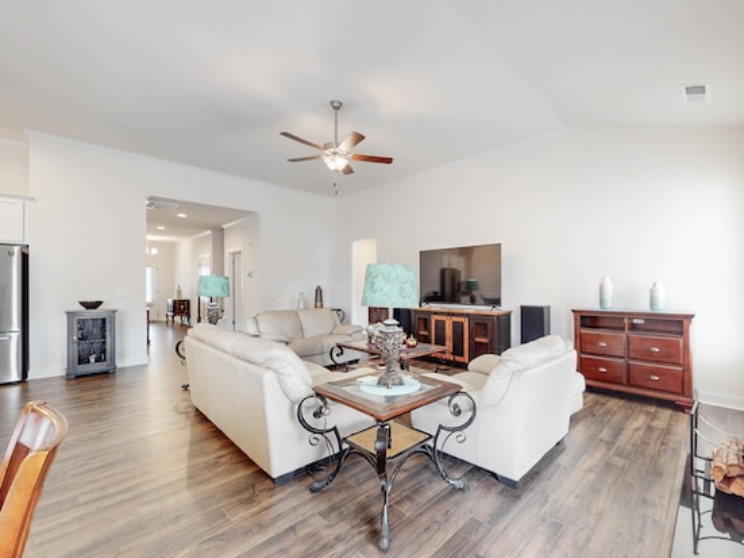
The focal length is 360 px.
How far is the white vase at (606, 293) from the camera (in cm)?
409.0
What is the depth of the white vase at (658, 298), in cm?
377.7
